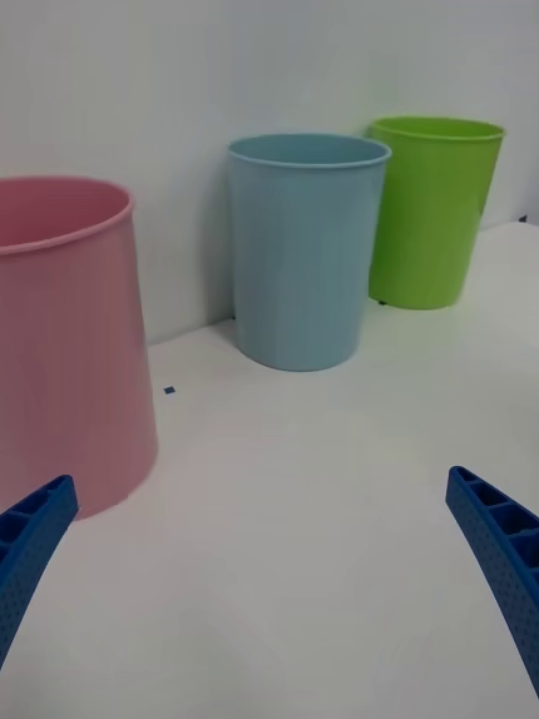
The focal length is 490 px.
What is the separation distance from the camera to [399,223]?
62.6 cm

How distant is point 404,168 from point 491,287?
0.265 metres

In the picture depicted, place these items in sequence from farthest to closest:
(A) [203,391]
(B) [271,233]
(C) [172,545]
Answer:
(A) [203,391] → (B) [271,233] → (C) [172,545]

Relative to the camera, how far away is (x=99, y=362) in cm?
33.2

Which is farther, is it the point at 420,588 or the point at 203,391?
the point at 203,391

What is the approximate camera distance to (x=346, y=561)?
1.167 feet

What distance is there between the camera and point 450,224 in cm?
61.5

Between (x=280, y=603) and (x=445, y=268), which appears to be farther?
(x=445, y=268)

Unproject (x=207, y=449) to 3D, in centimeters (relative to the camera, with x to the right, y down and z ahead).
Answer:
(-5.7, 8.2, 45.3)

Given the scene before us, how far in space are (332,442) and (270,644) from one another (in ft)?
0.630

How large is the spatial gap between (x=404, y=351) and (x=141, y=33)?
0.428 meters

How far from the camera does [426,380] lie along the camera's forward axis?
544 millimetres

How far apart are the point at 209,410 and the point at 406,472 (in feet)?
0.651

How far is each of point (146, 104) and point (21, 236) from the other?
6.92 inches

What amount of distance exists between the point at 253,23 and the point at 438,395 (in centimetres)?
42.3

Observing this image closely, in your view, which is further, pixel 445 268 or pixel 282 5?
pixel 445 268

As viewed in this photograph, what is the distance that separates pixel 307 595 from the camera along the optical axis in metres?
0.335

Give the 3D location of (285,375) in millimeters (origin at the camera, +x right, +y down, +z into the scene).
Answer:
(17, 17, 551)

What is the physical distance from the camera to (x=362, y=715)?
0.276m

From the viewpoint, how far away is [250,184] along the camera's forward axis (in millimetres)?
455

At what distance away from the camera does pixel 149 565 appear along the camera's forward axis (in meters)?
0.353

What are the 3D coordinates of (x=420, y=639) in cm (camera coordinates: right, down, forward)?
(9.4, 17.5, 31.0)

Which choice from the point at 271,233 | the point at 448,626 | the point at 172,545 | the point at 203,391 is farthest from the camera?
the point at 203,391
